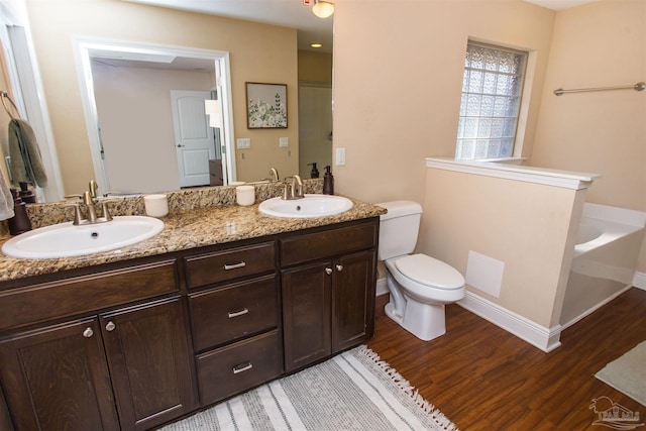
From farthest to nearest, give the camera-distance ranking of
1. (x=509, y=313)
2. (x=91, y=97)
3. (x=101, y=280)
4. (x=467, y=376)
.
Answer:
1. (x=509, y=313)
2. (x=467, y=376)
3. (x=91, y=97)
4. (x=101, y=280)

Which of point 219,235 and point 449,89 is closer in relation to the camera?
point 219,235

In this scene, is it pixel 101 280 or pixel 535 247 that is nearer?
pixel 101 280

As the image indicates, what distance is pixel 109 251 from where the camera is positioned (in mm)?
1181

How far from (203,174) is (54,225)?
2.27 feet

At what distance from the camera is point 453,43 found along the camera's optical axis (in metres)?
2.40

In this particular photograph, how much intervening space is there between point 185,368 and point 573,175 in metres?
2.13

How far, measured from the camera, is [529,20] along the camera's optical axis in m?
2.75

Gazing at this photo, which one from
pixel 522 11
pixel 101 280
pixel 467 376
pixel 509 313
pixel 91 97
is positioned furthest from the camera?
pixel 522 11

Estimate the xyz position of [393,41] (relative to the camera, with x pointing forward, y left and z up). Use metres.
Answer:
(2.16, -0.46, 1.13)

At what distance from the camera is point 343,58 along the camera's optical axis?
2025 millimetres

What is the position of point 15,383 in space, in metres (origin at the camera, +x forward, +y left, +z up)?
(1.13, 1.05, -0.57)

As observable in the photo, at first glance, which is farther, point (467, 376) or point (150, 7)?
point (467, 376)

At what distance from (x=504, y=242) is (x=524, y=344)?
2.09 ft

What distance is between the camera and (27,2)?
53.6 inches

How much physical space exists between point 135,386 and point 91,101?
1262mm

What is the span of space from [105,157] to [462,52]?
2.45 metres

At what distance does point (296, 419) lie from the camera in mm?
1535

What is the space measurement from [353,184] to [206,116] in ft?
3.37

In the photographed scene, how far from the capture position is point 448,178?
2.45m

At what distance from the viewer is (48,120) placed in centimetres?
146

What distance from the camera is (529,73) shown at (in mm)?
2996

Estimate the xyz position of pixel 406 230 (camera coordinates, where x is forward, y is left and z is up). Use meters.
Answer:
(2.29, -0.58, -0.10)
